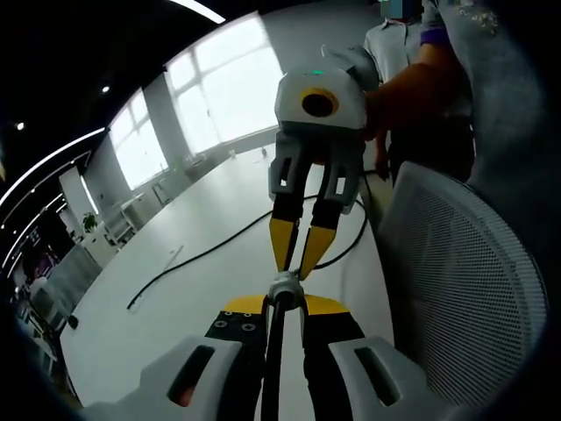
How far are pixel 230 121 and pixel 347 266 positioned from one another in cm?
275.9

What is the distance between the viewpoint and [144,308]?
338mm

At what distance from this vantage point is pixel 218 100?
7.602ft

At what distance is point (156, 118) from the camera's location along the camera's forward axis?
2.629 metres

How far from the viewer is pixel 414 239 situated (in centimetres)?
24.5

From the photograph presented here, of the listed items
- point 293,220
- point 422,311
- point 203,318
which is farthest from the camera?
point 203,318

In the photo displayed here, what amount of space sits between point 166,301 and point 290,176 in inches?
16.79

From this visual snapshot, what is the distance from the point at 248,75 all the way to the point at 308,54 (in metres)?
0.868

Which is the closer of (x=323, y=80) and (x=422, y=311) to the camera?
(x=323, y=80)

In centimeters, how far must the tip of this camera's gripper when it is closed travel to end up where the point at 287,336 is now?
17.1

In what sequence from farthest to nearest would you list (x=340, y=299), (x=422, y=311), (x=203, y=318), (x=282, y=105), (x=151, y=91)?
(x=151, y=91)
(x=203, y=318)
(x=340, y=299)
(x=422, y=311)
(x=282, y=105)

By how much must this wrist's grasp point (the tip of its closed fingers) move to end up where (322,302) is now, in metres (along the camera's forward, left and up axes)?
(-0.019, -0.018, 0.007)

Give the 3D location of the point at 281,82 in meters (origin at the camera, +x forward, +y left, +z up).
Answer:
(0.109, 0.002, 0.092)

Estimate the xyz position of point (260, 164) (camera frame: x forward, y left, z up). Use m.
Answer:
(1.224, 0.158, 0.325)

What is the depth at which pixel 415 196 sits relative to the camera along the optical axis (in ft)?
0.816

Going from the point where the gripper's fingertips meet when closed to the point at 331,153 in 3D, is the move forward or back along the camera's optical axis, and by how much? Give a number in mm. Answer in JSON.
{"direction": "forward", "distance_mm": 40}

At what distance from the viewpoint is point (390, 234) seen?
1.031ft

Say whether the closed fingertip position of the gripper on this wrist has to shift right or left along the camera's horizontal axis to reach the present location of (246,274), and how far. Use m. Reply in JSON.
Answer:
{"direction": "left", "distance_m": 0.083}

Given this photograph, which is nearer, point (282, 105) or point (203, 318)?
point (282, 105)

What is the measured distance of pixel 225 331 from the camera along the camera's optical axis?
69 mm

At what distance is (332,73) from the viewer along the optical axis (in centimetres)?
9.8

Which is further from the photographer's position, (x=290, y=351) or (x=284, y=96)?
(x=290, y=351)

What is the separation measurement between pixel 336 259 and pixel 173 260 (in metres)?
0.483

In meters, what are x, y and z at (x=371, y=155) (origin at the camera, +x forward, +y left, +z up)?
(2.272, -1.193, 0.778)

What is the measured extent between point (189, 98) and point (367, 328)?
3420mm

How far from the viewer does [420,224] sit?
0.235 metres

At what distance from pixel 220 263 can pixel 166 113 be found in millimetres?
3479
